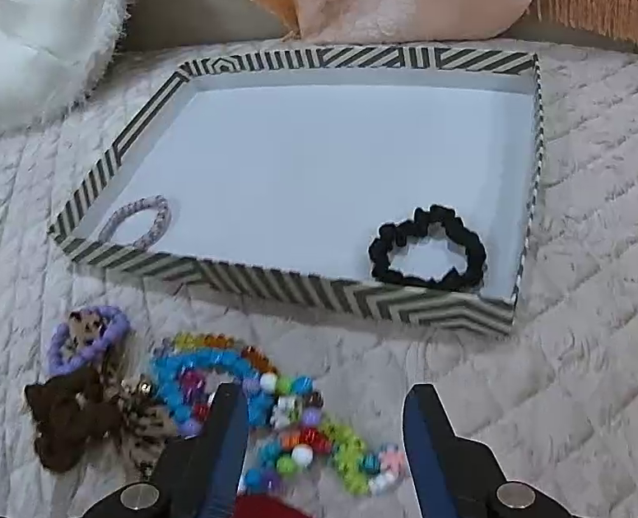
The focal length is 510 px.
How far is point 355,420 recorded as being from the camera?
24.0 centimetres

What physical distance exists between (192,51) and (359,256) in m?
0.442

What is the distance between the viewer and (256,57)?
434 millimetres

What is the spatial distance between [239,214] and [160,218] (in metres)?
0.060

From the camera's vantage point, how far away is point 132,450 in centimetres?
24.1

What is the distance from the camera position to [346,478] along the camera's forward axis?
0.688ft

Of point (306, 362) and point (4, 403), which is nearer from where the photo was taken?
point (306, 362)

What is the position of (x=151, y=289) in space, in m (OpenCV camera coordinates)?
(-0.114, 0.020, 0.332)

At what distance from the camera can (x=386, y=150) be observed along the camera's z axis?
35.7 cm

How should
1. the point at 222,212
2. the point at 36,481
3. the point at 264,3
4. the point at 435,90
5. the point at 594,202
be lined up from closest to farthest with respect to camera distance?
the point at 36,481 → the point at 594,202 → the point at 222,212 → the point at 435,90 → the point at 264,3

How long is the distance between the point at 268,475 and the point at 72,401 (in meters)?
0.117

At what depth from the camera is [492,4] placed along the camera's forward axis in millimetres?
391

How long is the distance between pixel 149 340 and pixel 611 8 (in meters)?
0.443

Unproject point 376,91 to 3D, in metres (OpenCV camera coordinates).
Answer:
(0.048, -0.140, 0.406)

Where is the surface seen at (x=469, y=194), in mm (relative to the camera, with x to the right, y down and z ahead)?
(96, -41, 313)

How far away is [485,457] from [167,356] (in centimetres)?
22.0

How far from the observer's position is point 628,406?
205 millimetres

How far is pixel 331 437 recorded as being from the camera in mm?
225

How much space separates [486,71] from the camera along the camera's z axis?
14.33 inches

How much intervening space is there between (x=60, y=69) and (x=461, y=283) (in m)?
0.508

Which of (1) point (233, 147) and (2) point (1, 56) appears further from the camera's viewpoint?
(2) point (1, 56)

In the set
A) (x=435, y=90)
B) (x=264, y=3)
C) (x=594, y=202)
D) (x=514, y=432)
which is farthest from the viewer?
(x=264, y=3)

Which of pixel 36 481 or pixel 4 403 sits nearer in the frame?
pixel 36 481
